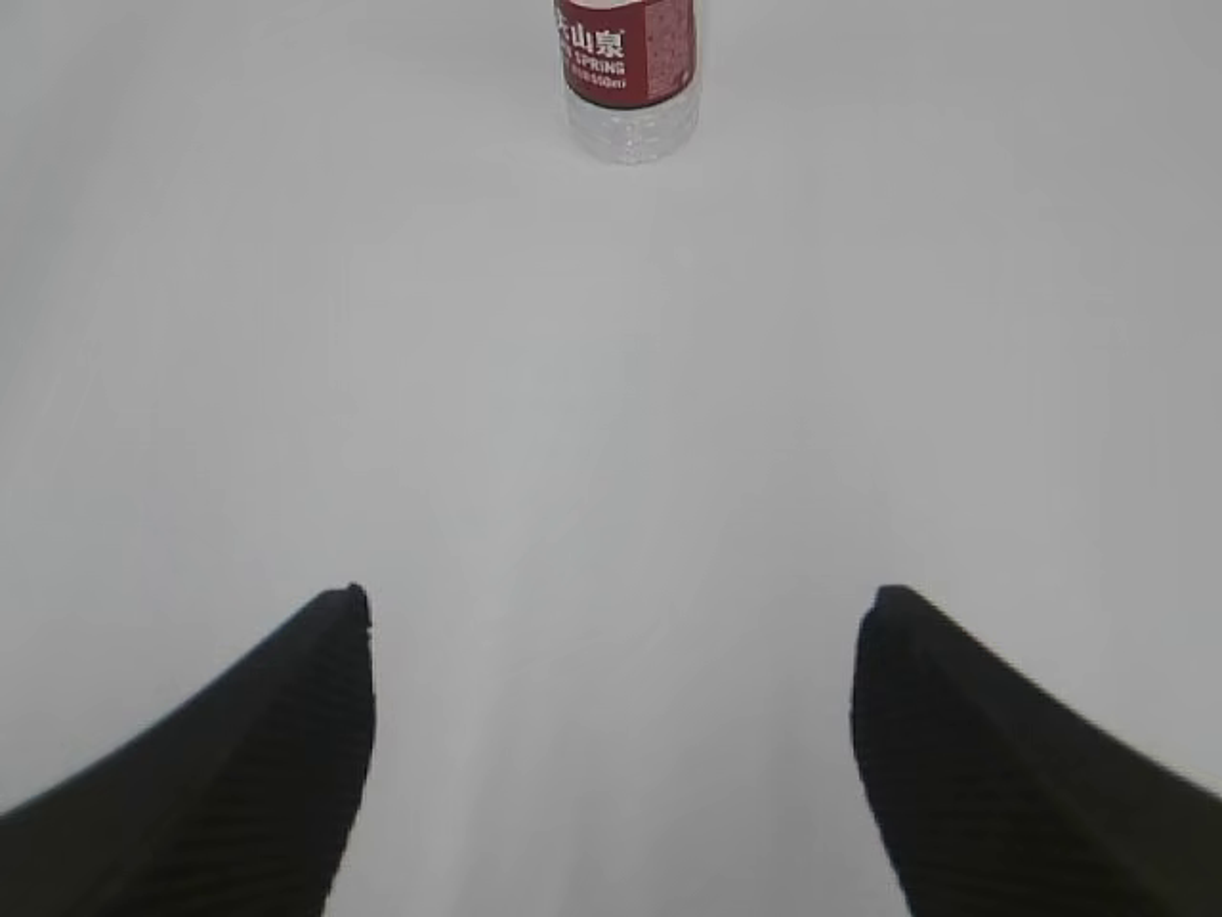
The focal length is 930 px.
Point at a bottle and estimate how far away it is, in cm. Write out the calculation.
Pixel: (631, 52)
Edges: (566, 82), (699, 82)
Span in the image = 699 - 566 = 133 px
Physical span: about 6.1 cm
Distance from the camera = focal length * physical span / span in the image = 930 * 6.1 / 133 = 42.7 cm
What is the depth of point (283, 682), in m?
0.090
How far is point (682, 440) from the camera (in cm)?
36.9
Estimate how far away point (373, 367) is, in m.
0.399
